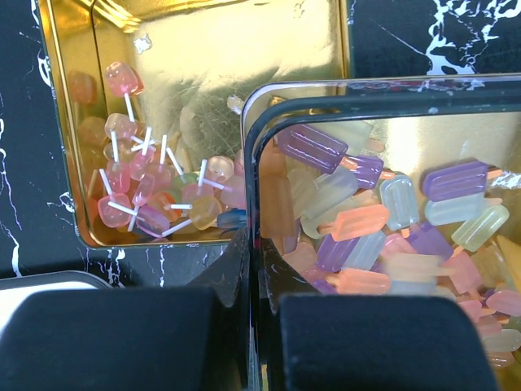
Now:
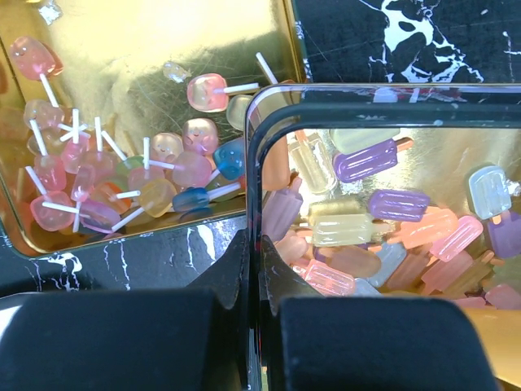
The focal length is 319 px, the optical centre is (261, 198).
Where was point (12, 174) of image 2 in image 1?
[88, 174]
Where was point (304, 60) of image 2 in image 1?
hidden
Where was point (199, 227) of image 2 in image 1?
hidden
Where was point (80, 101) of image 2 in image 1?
[152, 119]
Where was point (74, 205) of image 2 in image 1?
[133, 208]
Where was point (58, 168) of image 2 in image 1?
[125, 174]
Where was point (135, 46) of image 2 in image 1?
[207, 78]
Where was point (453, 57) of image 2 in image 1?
hidden
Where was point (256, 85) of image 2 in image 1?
hidden
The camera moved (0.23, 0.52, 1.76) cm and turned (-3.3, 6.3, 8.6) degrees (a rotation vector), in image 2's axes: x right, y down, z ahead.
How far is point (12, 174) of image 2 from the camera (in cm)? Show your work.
Same point in image 1: (88, 174)
Lens distortion: small
With the camera's turn undone = (88, 174) rotated by (3.3, -6.3, -8.6) degrees = (36, 184)
Parallax in x = 36 - 12 = 24 px
Pixels from centre = 36 - 261 = -225 px
Depth = (focal length · move right - pixels from centre · move ahead) / parallax = (319 · 0.23 - (-225) · 1.76) / 24 = (73.37 - (-396)) / 24 = 469.37 / 24 = 19.6 cm
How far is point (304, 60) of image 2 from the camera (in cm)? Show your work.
Same point in image 1: hidden, so can't triangulate
Estimated depth ≈ 18.7 cm
